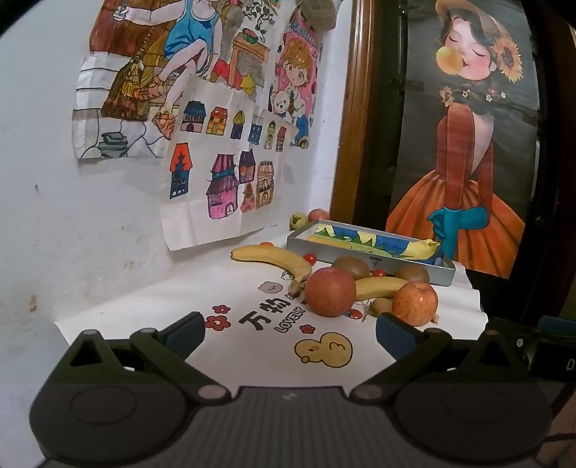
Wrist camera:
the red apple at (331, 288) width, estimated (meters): 0.067
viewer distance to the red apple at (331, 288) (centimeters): 32.9
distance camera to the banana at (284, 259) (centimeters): 47.0
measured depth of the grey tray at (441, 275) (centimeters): 46.1
